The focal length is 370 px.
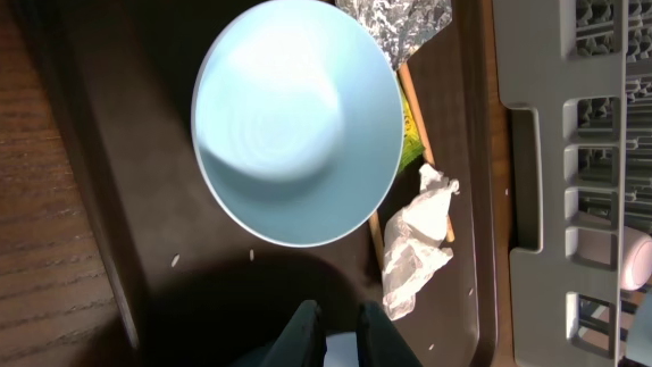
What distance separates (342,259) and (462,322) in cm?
17.4

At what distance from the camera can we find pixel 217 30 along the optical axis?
0.645 ft

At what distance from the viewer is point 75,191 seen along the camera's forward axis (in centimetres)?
17.0

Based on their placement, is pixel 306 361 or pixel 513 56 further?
pixel 513 56

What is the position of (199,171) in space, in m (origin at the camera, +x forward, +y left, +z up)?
(0.197, 0.067, 0.007)

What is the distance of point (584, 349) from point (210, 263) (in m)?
0.38

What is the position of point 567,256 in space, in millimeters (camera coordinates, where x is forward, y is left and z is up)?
(345, -234, -70)

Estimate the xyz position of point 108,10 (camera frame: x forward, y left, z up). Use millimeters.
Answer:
(169, 98, 78)

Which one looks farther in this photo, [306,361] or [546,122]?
[546,122]

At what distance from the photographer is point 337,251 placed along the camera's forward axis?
25.5cm

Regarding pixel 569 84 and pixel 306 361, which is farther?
pixel 569 84

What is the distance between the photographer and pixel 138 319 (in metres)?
0.19

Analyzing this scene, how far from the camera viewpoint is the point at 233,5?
0.20 metres

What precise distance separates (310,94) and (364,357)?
0.18m

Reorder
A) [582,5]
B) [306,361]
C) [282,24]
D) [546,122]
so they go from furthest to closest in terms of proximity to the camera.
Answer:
[546,122] > [582,5] > [282,24] > [306,361]

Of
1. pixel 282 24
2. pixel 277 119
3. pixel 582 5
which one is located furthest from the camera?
pixel 582 5

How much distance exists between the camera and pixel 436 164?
30.5 cm

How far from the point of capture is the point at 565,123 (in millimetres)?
315

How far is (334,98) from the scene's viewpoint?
235 millimetres

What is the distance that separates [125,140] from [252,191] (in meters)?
0.07

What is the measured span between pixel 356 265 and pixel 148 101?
0.553 ft

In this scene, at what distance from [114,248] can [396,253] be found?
0.17 meters

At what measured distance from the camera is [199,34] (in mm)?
192
